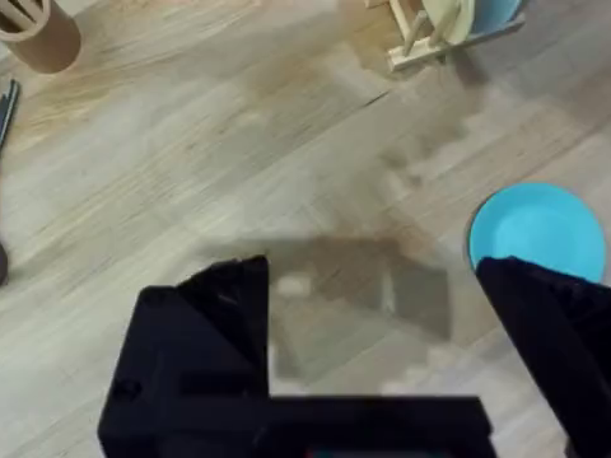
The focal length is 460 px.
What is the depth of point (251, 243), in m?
0.41
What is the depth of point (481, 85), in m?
0.43
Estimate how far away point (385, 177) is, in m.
0.42
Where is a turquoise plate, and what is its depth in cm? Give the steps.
Pixel: (536, 229)
Edges: (469, 222), (604, 235)
Apparent size = √((604 - 469)² + (235 - 222)²) = 136 px
Actual size ≈ 11.4 cm
Distance from the camera = focal length · actual size / apparent size = 460 · 11.4 / 136 = 38.6 cm
